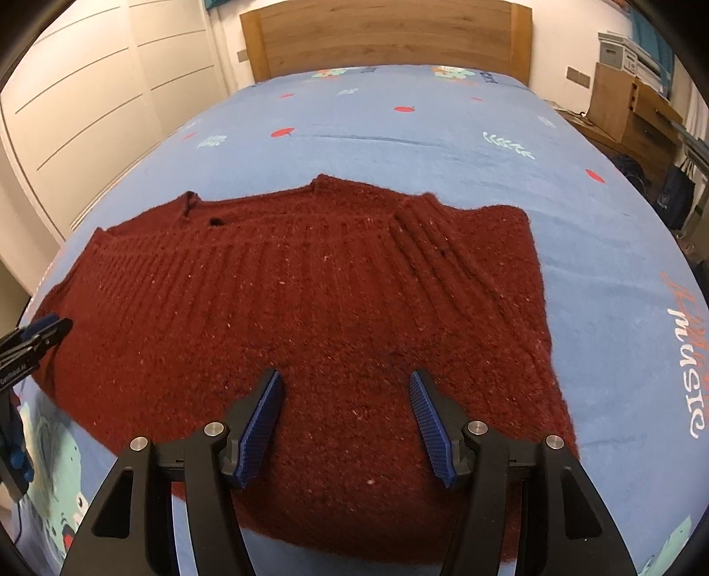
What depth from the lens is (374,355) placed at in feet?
0.388

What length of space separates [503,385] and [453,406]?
0.103 ft

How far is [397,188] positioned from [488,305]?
0.177 meters

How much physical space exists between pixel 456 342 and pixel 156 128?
1520mm

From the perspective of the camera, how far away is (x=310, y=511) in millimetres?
83

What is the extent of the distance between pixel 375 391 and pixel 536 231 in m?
0.215

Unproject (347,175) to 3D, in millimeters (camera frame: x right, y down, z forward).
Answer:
(-2, -141, 278)

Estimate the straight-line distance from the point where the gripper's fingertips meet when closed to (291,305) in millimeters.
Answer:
48

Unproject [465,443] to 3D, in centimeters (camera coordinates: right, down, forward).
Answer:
(3.5, 4.2, 7.1)

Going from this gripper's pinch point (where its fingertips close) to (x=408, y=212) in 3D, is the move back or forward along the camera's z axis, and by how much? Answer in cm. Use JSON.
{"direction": "forward", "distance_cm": 3.7}

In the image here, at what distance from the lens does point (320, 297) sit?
0.141 m

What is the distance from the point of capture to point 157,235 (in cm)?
20.0

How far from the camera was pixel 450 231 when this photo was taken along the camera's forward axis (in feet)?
0.500

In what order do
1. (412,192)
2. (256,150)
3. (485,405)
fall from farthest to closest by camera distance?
(256,150)
(412,192)
(485,405)

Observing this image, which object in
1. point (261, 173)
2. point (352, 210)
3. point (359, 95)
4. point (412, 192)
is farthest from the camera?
point (359, 95)

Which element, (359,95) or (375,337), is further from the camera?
(359,95)

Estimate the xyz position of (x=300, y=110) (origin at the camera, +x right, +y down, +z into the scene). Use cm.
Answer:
(-10.8, -42.7, 48.9)

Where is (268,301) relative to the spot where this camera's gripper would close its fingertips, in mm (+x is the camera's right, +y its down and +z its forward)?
(-44, -38, 12)

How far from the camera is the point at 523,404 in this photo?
0.300 ft

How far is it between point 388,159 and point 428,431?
0.994ft

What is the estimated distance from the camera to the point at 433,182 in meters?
0.259

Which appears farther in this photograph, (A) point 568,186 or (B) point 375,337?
(A) point 568,186

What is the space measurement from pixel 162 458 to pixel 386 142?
40.0 centimetres

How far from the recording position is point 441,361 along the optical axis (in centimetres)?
11.2

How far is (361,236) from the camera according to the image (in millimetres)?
172

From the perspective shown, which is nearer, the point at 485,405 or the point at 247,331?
the point at 485,405

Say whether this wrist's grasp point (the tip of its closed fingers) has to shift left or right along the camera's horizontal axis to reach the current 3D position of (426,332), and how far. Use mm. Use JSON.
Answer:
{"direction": "right", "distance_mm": 34}
